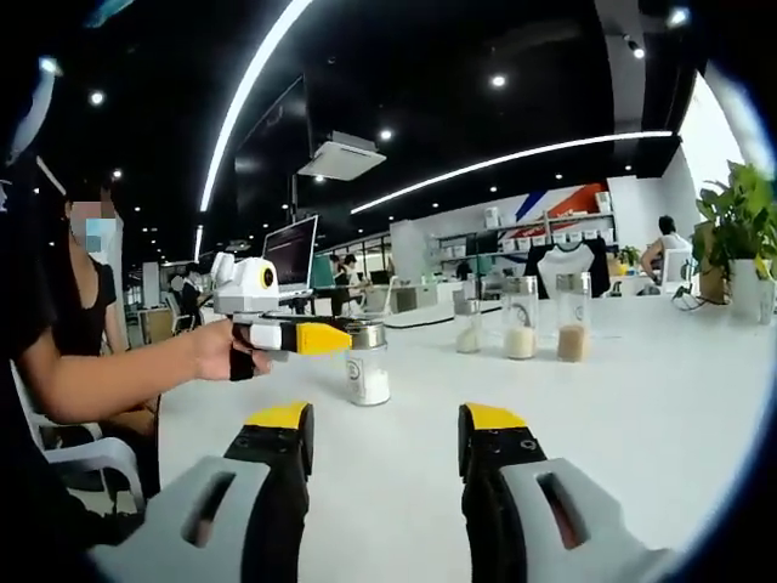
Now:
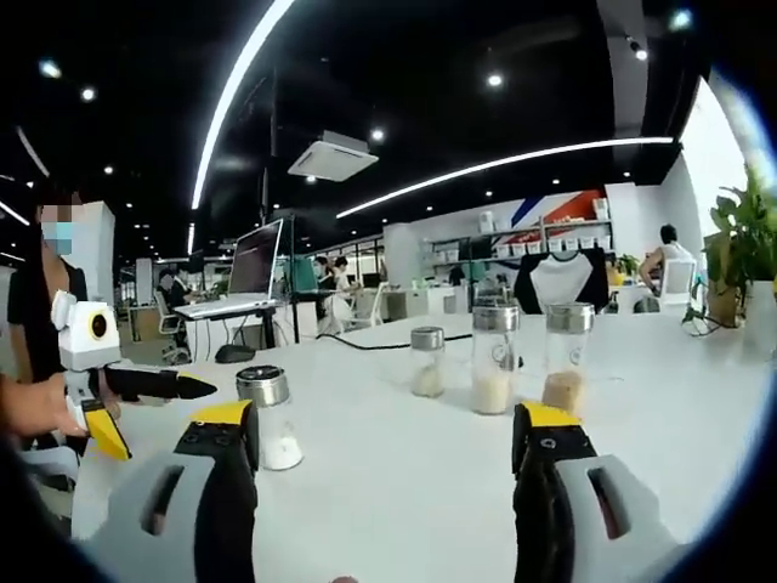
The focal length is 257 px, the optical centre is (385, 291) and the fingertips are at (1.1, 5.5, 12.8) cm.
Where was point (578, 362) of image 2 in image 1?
[582, 318]
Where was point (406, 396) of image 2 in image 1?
[449, 354]
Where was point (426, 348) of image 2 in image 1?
[467, 313]
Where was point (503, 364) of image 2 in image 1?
[527, 324]
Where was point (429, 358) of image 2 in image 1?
[468, 324]
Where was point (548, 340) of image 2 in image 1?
[559, 301]
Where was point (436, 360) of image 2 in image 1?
[475, 322]
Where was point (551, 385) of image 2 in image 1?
[565, 332]
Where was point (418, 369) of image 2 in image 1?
[460, 332]
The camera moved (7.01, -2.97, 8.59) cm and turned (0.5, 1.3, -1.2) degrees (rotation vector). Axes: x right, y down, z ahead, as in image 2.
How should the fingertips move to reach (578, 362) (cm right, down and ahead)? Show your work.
In image 1: (582, 318)
Lens distortion: too large to triangulate
Depth ≈ 18.6 cm
Right of the camera ≈ 18.3 cm
Down from the camera ≈ 6.8 cm
Offset = (right, down, depth) − fingertips = (18.3, 6.8, 18.6) − (1.1, 5.5, 12.8) = (17.2, 1.3, 5.8) cm
Would closing now pinch that exact spot? no
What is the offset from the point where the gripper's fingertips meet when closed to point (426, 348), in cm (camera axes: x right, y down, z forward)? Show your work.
In image 1: (467, 313)
Lens distortion: too large to triangulate
Depth ≈ 31.3 cm
Right of the camera ≈ 5.1 cm
Down from the camera ≈ 7.2 cm
Offset = (right, down, depth) − fingertips = (5.1, 7.2, 31.3) − (1.1, 5.5, 12.8) = (4.0, 1.7, 18.5) cm
Would closing now pinch that exact spot? no
